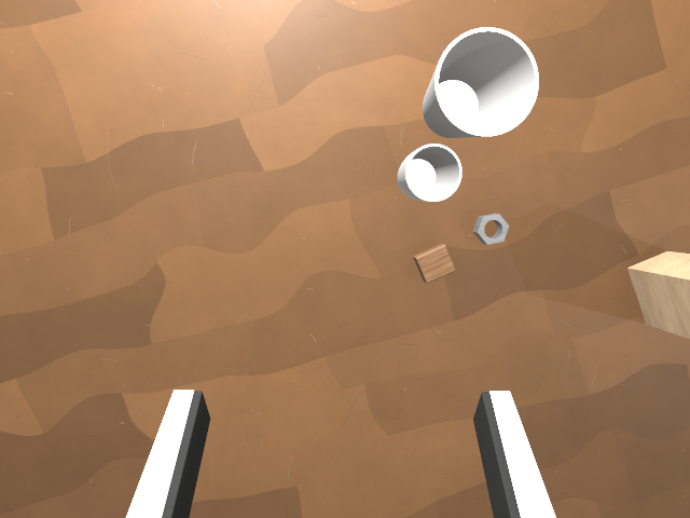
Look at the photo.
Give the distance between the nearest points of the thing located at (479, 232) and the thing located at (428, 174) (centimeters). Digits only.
4.6
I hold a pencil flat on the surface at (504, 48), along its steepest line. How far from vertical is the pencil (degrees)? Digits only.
7
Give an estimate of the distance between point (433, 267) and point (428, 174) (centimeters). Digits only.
8.4
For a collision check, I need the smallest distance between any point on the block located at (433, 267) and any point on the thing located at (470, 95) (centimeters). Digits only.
9.3
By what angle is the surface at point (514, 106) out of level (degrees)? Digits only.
83
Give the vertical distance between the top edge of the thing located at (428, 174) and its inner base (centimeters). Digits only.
6.1
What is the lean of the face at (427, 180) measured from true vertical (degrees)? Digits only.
90
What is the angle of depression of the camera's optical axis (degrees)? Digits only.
83
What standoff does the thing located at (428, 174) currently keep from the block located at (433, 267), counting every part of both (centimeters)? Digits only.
4.4
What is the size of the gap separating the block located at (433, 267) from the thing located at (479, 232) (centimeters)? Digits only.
3.1
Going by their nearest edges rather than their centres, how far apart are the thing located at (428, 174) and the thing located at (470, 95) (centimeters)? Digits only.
1.2
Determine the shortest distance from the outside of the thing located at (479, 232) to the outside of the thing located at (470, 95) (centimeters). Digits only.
7.2
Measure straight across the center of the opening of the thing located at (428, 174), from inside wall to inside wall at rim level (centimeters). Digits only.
4.1
